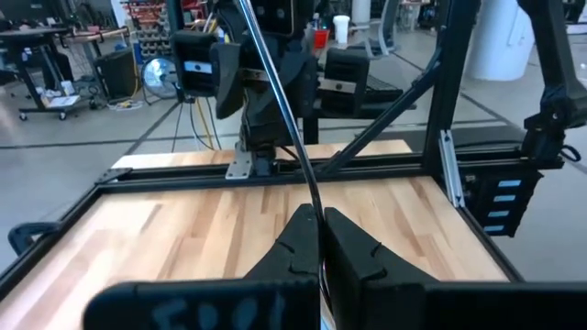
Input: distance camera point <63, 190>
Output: 2.36 m.
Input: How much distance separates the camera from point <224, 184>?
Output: 0.66 m.
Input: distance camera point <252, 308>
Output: 0.04 m.
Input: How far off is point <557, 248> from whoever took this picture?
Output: 1.53 m.
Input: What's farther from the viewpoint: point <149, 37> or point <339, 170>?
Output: Point <149, 37>.
